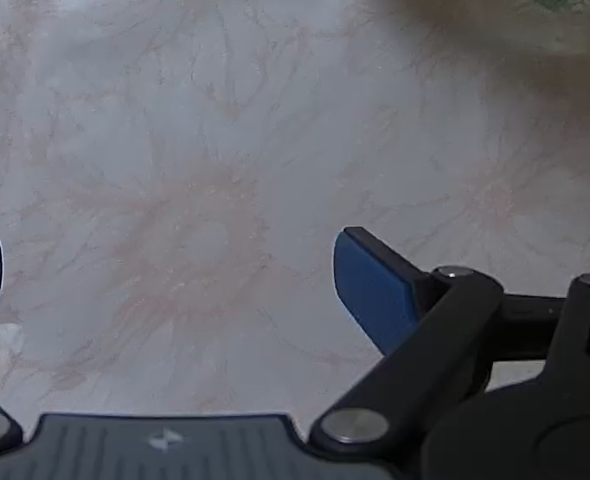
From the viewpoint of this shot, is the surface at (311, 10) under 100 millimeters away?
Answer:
No
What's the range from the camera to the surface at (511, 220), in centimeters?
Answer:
Approximately 20.3 centimeters
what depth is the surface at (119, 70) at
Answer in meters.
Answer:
Approximately 0.222 meters
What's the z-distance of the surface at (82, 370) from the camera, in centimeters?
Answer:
Approximately 20.3 centimeters
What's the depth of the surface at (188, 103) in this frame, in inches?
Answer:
Approximately 8.6 inches
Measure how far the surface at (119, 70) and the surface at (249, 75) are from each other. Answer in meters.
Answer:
Approximately 0.048 meters
